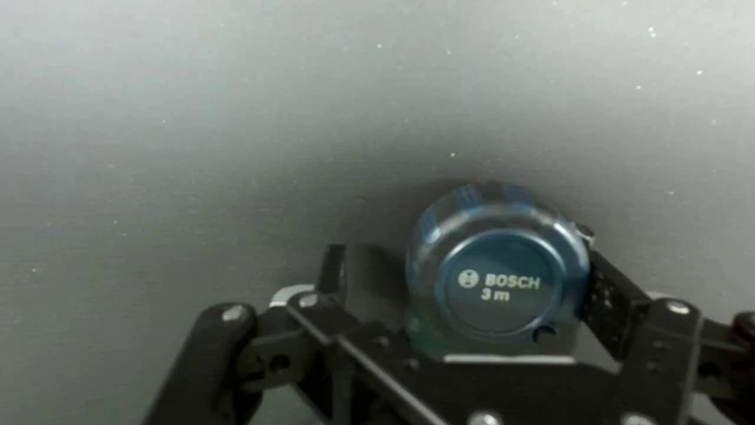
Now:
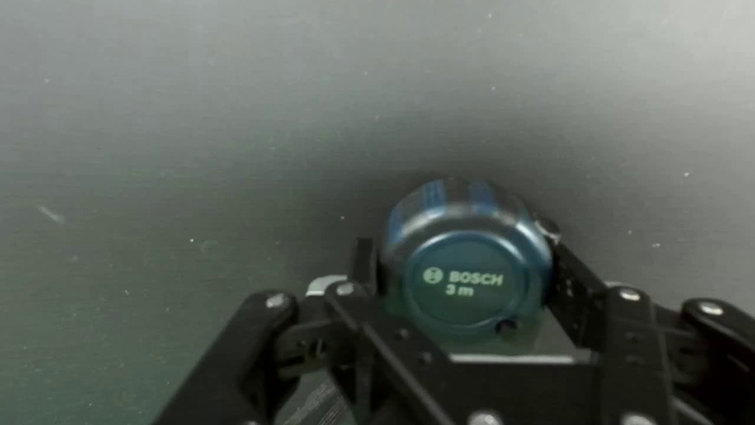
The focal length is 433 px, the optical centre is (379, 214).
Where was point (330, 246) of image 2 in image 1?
out of view
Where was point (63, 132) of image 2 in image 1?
out of view
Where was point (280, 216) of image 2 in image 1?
out of view
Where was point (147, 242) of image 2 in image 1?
out of view
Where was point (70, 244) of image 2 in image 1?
out of view
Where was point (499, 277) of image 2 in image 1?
moved
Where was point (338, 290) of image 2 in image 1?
on the gripper
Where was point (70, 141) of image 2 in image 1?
out of view
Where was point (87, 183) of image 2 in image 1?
out of view
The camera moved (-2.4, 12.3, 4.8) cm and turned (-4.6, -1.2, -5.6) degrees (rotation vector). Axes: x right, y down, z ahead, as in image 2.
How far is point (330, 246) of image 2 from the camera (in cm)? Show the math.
In image 1: out of view, so can't triangulate
Depth by eye ≈ 18.8 cm
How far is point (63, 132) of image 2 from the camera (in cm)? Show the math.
In image 1: out of view, so can't triangulate
Depth by eye ≈ 18.0 cm
